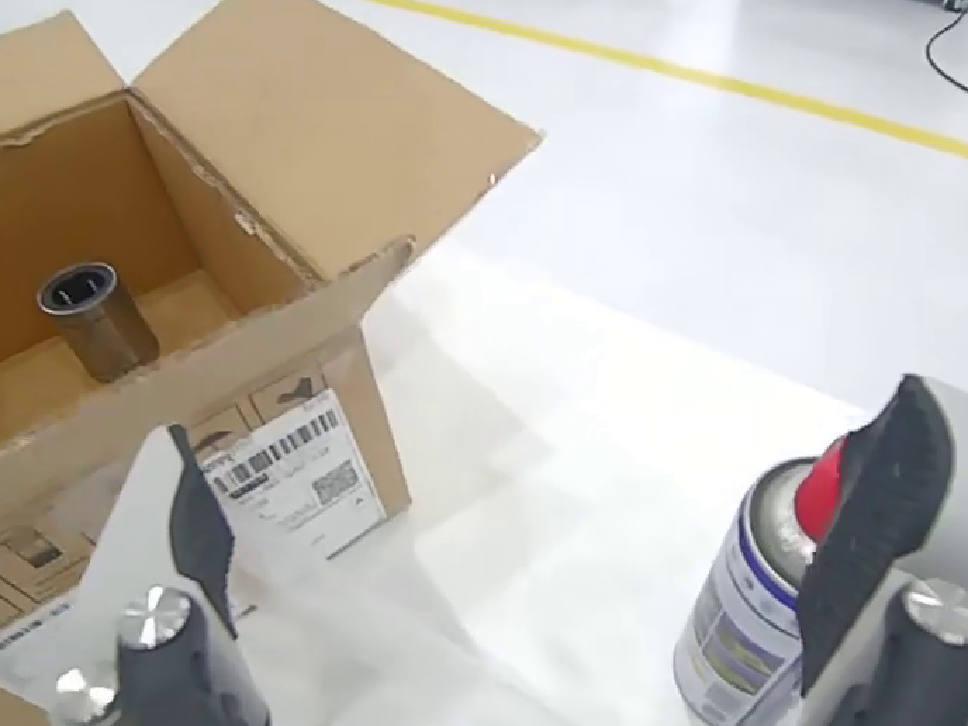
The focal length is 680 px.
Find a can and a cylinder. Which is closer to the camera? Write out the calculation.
Can: pixel (744, 615), depth ≈ 25.6 cm
Cylinder: pixel (96, 321), depth ≈ 43.8 cm
Compare the depths: 25.6 < 43.8
Closer to the camera: can
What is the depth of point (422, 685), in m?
0.359
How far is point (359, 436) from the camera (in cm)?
35.0
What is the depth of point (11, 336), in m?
0.487
